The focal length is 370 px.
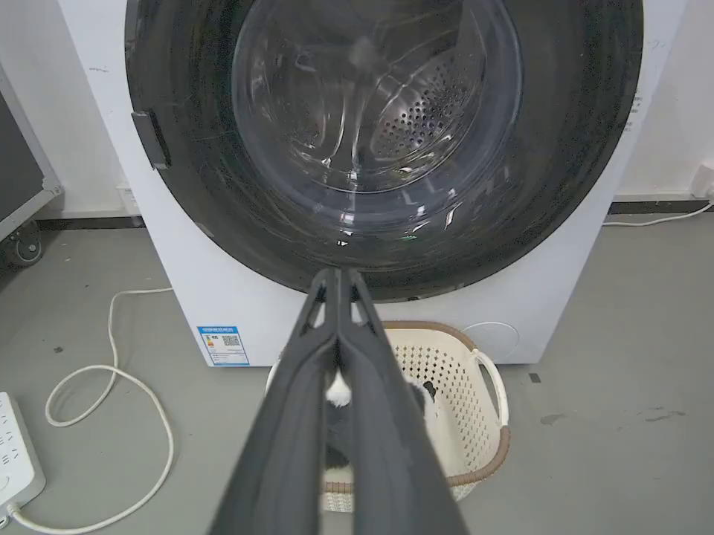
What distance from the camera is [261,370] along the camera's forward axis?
696mm

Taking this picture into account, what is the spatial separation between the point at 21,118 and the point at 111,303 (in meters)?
0.57

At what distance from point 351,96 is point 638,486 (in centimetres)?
67.5

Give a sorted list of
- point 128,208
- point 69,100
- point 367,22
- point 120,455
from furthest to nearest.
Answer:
1. point 128,208
2. point 69,100
3. point 120,455
4. point 367,22

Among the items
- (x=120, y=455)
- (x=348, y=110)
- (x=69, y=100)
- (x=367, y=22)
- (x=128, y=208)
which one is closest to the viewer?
(x=367, y=22)

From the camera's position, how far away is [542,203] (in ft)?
1.32

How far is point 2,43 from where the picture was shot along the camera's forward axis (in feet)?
2.63

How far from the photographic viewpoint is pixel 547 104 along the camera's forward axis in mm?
359

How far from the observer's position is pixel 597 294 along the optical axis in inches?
32.66

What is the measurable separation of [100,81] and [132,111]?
61mm

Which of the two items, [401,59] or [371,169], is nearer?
[401,59]

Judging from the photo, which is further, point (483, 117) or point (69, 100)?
point (69, 100)

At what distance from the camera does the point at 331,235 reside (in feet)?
1.53

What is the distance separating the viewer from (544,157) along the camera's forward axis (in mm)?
379

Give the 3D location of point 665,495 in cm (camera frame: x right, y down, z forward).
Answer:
(44.5, 33.0, 51.3)

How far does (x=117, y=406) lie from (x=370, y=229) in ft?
1.89

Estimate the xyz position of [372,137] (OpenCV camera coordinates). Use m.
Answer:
(0.019, -0.161, 0.447)

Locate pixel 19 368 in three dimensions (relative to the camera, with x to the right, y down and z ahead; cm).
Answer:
(-71.3, 21.4, 72.9)

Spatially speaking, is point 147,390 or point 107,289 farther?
point 107,289

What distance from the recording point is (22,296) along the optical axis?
90.8 centimetres

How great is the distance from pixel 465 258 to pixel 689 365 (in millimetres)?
575

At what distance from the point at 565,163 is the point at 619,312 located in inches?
22.76

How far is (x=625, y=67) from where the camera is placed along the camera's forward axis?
0.31 meters
